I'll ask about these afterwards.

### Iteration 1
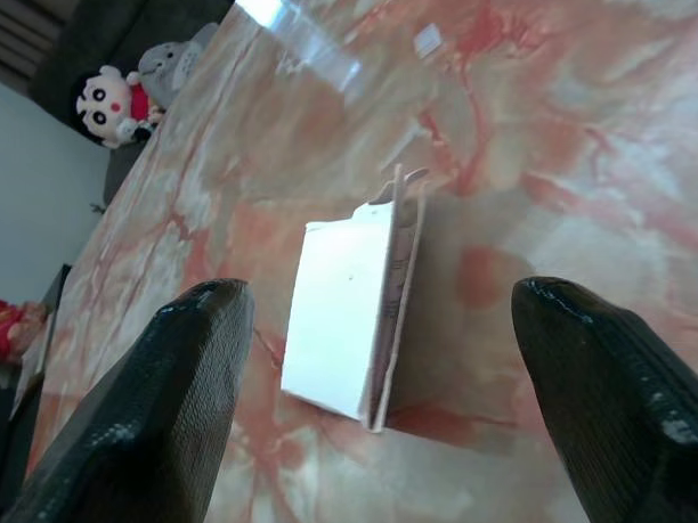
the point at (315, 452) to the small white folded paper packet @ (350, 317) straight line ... 61 mm

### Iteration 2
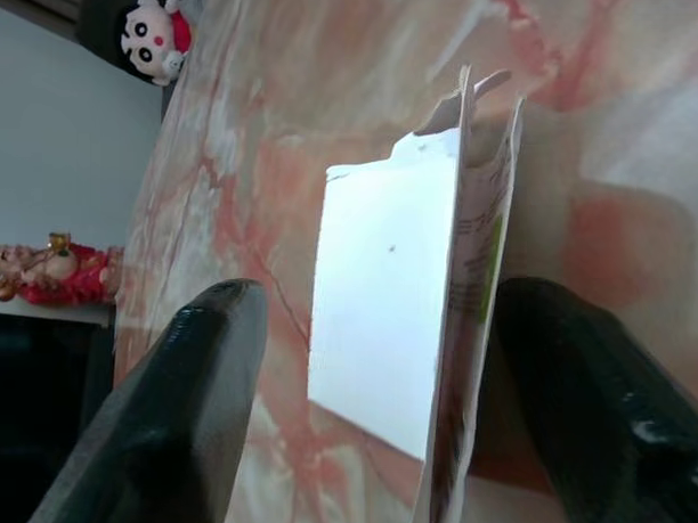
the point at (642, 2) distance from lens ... 102 mm
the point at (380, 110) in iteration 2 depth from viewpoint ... 183 mm
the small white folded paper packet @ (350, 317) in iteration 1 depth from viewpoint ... 190 mm
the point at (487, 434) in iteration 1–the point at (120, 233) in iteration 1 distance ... 571 mm
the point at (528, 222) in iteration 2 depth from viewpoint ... 111 mm
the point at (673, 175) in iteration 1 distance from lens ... 136 mm
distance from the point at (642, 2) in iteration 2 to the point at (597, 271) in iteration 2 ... 62 mm
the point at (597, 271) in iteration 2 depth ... 97 mm
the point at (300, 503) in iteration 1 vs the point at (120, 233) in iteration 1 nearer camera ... the point at (300, 503) in iteration 1
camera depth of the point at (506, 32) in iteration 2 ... 134 mm
